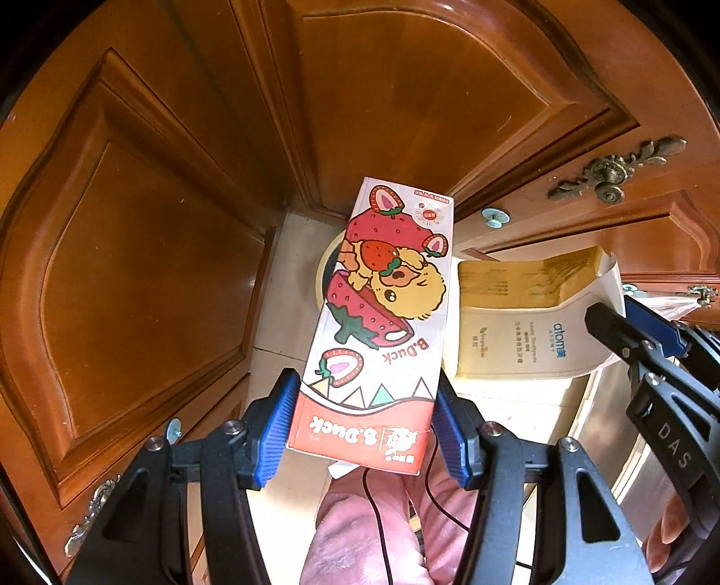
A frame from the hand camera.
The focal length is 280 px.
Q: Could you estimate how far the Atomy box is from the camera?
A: about 15.7 cm
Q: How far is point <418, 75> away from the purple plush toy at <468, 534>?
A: not visible
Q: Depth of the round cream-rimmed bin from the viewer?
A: about 47.2 cm
